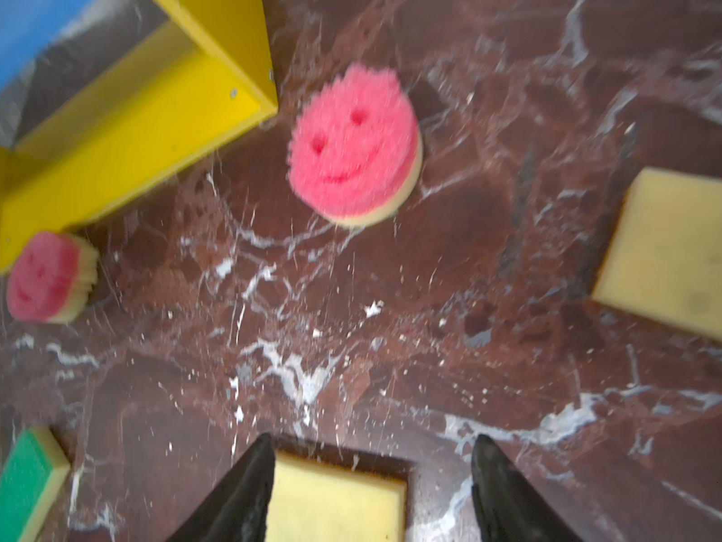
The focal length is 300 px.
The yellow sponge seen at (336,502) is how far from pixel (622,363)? Best guess: 18.6 centimeters.
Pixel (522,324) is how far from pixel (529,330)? Best guess: 0.5 centimeters.
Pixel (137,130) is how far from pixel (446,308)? Best guess: 41.2 centimeters.
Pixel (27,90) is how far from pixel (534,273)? Best guess: 86.7 centimeters.
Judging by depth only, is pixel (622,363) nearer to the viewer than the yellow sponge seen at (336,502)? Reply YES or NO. YES.
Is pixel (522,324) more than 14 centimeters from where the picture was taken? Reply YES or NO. YES.
